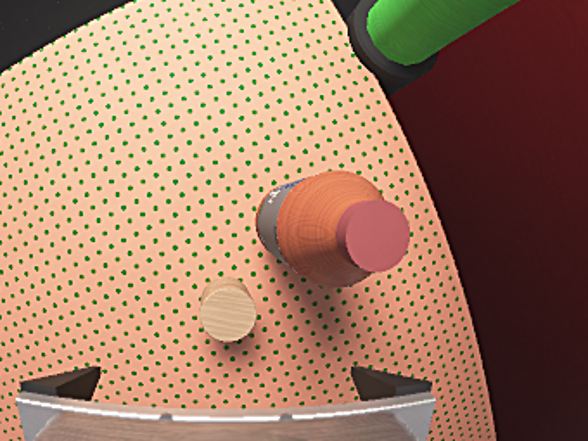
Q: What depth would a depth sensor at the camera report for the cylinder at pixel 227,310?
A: 10.4 inches
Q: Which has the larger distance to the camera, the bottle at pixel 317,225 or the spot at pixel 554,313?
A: the spot at pixel 554,313
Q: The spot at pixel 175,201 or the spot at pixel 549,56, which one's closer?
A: the spot at pixel 175,201
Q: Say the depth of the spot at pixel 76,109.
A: 10.9 inches
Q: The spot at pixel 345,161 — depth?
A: 12.9 inches
